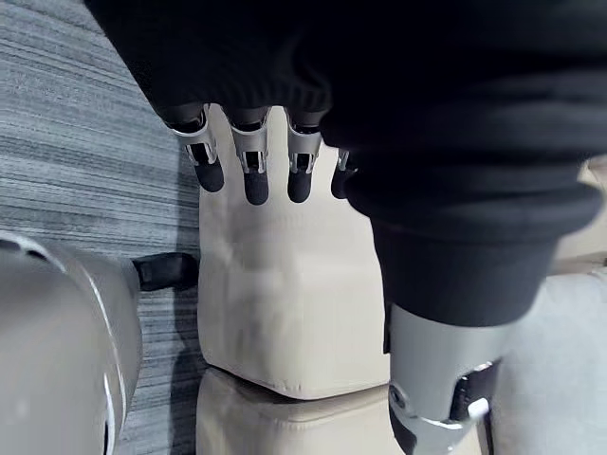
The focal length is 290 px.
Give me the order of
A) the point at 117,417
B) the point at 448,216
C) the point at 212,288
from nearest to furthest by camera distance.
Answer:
the point at 448,216, the point at 117,417, the point at 212,288

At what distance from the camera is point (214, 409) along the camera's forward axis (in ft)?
1.396

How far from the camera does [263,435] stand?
328 mm

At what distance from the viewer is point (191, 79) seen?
0.069 metres

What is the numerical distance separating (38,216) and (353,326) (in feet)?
1.766

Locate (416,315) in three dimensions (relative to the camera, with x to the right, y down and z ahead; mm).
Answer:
(23, 18, 64)

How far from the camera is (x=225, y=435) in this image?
39.7cm

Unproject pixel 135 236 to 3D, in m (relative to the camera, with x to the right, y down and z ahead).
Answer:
(-0.331, 0.001, 0.540)

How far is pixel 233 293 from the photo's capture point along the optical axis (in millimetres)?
386

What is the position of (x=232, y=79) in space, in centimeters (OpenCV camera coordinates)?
(-1.8, -3.6, 6.6)

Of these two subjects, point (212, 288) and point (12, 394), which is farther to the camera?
point (212, 288)

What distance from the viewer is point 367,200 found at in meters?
0.060

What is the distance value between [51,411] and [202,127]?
130 mm

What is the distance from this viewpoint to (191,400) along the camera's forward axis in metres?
0.568

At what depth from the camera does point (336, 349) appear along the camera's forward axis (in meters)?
0.305

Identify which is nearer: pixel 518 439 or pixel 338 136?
pixel 338 136

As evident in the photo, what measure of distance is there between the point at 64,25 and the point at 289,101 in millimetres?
718

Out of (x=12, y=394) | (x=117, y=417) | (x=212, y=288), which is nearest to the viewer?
(x=12, y=394)

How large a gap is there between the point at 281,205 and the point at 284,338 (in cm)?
15.4

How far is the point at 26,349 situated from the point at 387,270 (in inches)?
5.50

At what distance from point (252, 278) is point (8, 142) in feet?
1.574

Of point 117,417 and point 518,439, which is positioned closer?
point 117,417

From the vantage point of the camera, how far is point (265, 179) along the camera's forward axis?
0.184 metres
